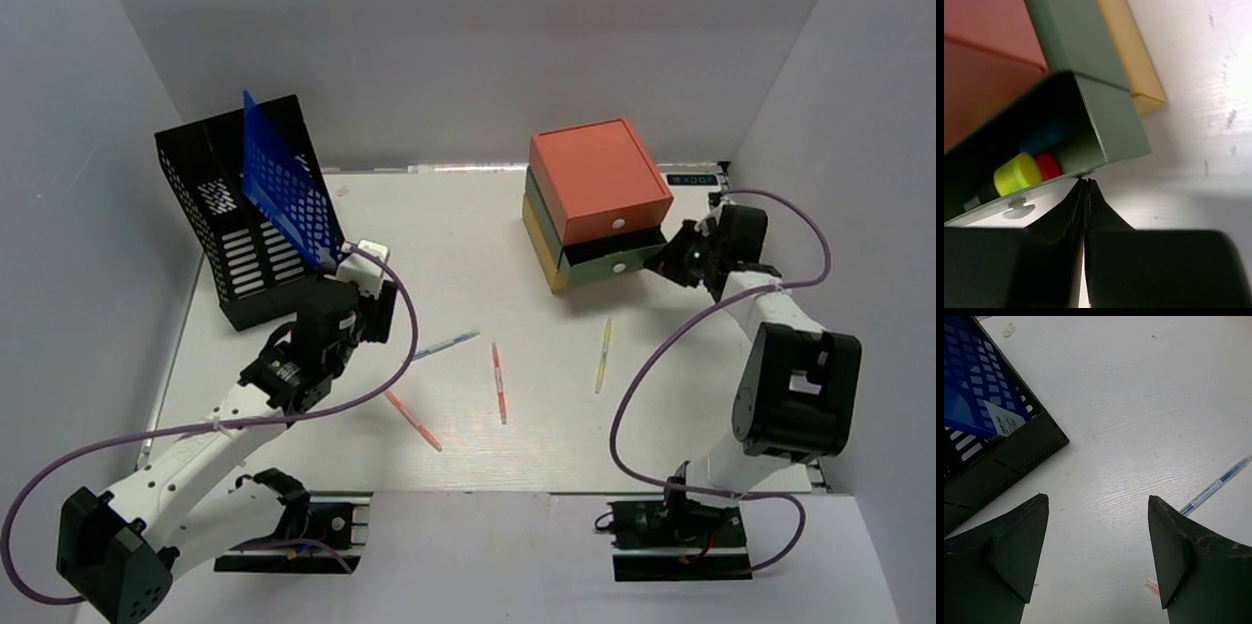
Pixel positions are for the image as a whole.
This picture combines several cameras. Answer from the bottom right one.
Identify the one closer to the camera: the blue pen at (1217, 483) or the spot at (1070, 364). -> Looks like the blue pen at (1217, 483).
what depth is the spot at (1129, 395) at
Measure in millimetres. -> The spot at (1129, 395) sits about 381 millimetres away.
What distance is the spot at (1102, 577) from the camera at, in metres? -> It's about 0.315 metres away.
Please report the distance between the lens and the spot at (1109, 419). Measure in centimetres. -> Maybe 37.6 centimetres.
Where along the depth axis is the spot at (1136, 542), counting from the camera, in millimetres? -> 318 millimetres from the camera.
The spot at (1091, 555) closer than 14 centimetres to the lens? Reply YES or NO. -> NO.
